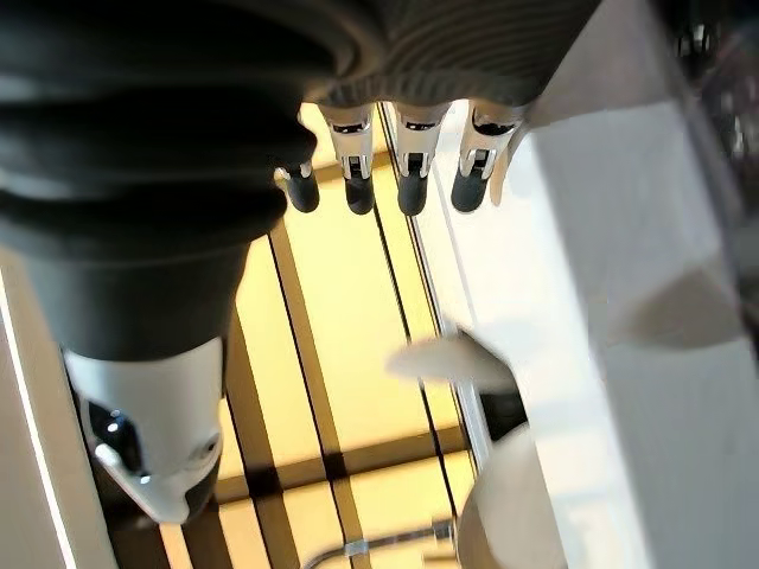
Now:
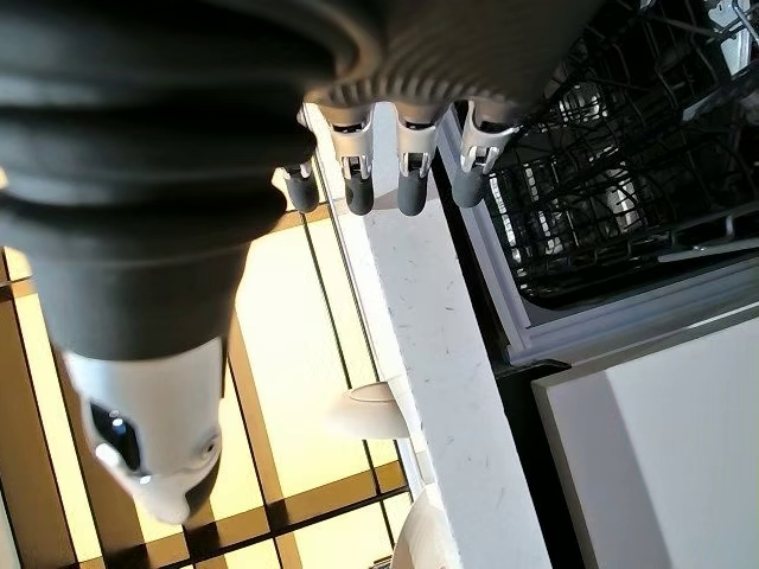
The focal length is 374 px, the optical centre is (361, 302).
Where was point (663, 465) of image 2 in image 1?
out of view
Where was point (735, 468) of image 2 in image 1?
out of view
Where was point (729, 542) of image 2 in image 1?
out of view
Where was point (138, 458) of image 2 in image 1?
on the gripper
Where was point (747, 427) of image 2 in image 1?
out of view
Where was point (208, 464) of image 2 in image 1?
on the gripper
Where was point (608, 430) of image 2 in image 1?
out of view
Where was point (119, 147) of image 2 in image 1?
on the gripper
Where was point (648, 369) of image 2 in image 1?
out of view
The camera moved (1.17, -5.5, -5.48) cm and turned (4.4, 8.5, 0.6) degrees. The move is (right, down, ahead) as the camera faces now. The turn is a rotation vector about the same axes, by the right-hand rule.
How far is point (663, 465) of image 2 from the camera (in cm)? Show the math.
Match in image 1: out of view, so can't triangulate
Depth by eye ≈ 24.8 cm
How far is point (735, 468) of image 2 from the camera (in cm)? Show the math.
Match in image 1: out of view, so can't triangulate
Depth by eye ≈ 25.2 cm
